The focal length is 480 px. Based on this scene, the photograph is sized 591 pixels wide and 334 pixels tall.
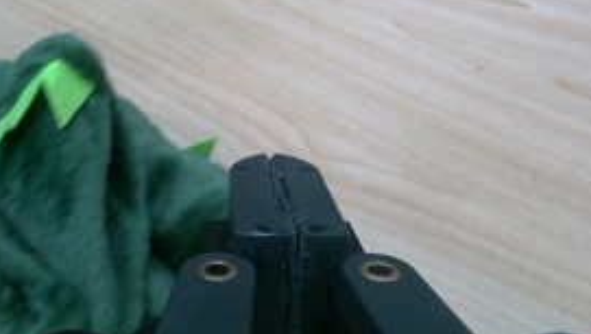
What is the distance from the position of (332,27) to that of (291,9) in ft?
0.110

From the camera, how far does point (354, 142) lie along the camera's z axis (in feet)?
0.778

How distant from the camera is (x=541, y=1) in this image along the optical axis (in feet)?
0.968

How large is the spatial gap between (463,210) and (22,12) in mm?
331

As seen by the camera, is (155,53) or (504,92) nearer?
(504,92)

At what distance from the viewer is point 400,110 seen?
24.8 cm

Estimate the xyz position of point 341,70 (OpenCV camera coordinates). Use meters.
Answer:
(0.024, -0.053, 0.269)

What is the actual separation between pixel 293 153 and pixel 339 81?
0.181ft

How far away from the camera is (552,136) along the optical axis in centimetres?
23.3

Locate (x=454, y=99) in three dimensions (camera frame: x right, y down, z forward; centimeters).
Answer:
(7.9, -3.4, 25.1)

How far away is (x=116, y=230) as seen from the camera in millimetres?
151

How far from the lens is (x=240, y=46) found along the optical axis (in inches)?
11.32

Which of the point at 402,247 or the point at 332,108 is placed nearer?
the point at 402,247

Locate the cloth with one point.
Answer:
(64,219)

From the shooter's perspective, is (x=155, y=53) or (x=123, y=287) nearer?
(x=123, y=287)

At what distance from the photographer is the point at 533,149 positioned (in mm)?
229

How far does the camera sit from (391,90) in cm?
25.7

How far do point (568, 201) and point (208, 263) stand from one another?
19.3 centimetres
